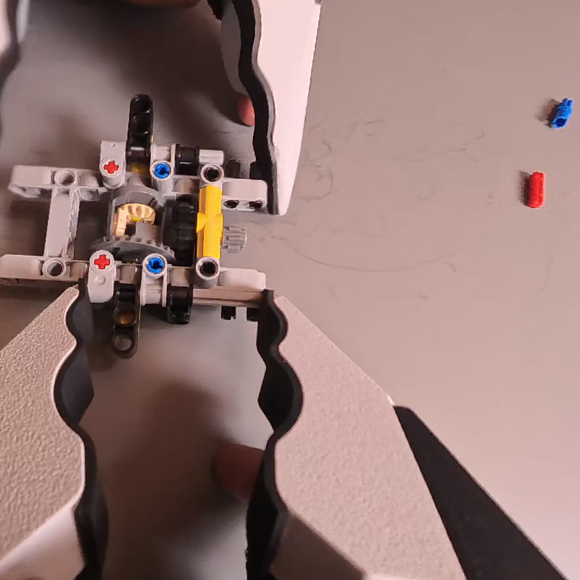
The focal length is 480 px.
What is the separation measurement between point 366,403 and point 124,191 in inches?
4.01

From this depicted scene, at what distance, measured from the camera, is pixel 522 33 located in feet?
0.877

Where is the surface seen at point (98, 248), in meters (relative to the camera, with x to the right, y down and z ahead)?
(-0.059, -0.012, 0.139)

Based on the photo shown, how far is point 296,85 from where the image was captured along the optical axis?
16.6 centimetres

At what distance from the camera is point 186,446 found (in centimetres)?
14.4

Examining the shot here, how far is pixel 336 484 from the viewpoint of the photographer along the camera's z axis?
7.6cm

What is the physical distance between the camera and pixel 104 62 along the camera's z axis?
207 millimetres

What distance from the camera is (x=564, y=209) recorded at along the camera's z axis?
0.223m

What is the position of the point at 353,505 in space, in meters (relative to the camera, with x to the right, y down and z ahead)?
(0.008, 0.032, 0.072)

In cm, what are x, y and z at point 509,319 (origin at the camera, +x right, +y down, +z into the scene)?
(7.3, 1.3, 19.3)

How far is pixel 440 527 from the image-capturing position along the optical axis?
0.072 meters

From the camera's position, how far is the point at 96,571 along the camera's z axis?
4.69 inches

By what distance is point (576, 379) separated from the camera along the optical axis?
18.8 cm
